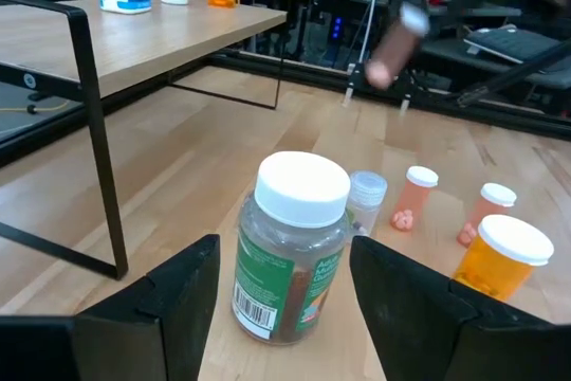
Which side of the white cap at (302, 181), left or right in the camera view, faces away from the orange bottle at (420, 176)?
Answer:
Left.
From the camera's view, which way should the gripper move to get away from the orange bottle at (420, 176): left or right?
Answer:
Left.
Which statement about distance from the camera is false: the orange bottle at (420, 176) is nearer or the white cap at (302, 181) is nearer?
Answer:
The orange bottle is nearer.
